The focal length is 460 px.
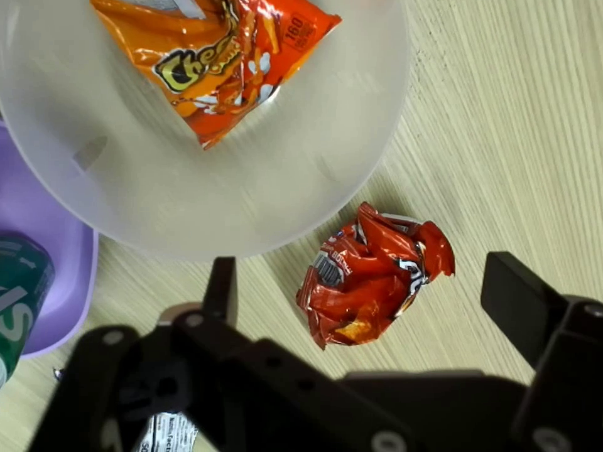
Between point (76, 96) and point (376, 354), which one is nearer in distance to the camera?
point (76, 96)

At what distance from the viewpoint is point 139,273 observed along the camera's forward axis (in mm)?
352

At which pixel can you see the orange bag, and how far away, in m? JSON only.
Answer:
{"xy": [222, 71], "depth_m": 0.253}

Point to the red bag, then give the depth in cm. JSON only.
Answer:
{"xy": [370, 285], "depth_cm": 34.1}

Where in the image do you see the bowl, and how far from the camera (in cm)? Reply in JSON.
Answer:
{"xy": [157, 198], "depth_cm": 28.1}

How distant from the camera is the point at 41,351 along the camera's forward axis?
34.0 cm

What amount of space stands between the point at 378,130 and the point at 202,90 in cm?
10.2

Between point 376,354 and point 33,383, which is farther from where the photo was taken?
point 376,354

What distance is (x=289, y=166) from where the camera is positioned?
30.7 cm

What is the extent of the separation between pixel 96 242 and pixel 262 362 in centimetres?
25.4

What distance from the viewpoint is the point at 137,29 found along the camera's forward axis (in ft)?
0.787

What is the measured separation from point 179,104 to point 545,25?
0.846 feet

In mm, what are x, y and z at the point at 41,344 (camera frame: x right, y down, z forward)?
(-198, 91, 339)

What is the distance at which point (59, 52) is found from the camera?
0.241m

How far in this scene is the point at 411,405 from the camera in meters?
0.091

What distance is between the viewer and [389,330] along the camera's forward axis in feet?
1.418

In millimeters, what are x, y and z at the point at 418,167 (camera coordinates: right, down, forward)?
(89, -45, 360)

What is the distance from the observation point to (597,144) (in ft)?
1.260

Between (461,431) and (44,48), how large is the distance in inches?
9.80
